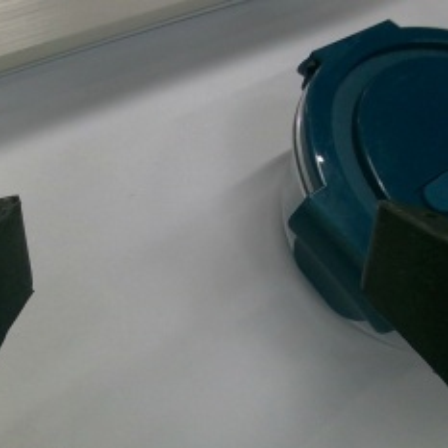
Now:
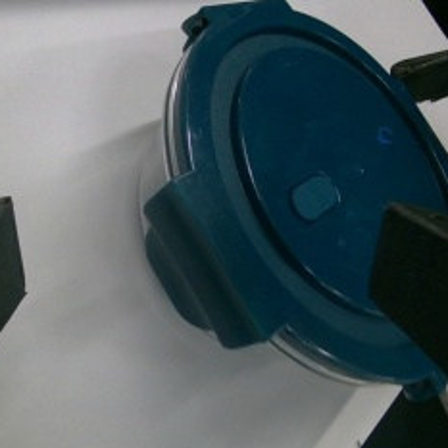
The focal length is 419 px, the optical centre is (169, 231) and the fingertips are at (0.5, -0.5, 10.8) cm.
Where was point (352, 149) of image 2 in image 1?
out of view
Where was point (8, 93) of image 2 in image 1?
[166, 153]
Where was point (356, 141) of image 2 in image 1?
out of view
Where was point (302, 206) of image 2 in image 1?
[436, 200]
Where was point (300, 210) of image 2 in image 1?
[434, 204]
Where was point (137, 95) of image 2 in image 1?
[267, 133]
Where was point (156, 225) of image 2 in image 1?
[301, 236]
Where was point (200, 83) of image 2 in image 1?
[320, 113]
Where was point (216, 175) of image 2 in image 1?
[346, 187]
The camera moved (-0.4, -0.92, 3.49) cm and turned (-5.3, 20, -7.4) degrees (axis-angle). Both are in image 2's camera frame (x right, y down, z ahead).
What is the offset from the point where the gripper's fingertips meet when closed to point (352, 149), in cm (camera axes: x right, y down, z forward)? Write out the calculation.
Same point in image 1: out of view, so can't triangulate
Depth ≈ 15.8 cm
Right of the camera = (x − centre x) × depth ÷ focal length = (352 − 169) × 15.8 ÷ 419 = 6.9 cm
Down from the camera = (y − centre y) × depth ÷ focal length = (149 − 231) × 15.8 ÷ 419 = -3.1 cm
Offset = (right, down, depth) − fingertips = (6.9, -3.1, 15.8) − (0.5, -0.5, 10.8) = (6.4, -2.6, 5.0) cm
Between the fingers? no
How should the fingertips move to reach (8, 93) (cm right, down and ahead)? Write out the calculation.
Same point in image 1: (166, 153)
Lens distortion: small
Corrected for the turn = (166, 153) rotated by (5.3, -20, 7.4) degrees = (26, 96)
Disparity in x = 26 − 8 = 18 px
Pixels from centre = 26 − 169 = -143 px
Depth = (focal length × move right − pixels from centre × move ahead) ÷ disparity = (419 × (-0.4) − (-143) × 3.49) ÷ 18 = (-167.6 − (-499.07)) ÷ 18 = 331.47 ÷ 18 = 18.4 cm
Right of the camera = (x − centre x) × depth ÷ focal length = (8 − 169) × 18.4 ÷ 419 = -7.1 cm
Down from the camera = (y − centre y) × depth ÷ focal length = (93 − 231) × 18.4 ÷ 419 = -6.1 cm
Offset = (right, down, depth) − fingertips = (-7.1, -6.1, 18.4) − (0.5, -0.5, 10.8) = (-7.6, -5.6, 7.6) cm
Between the fingers? no
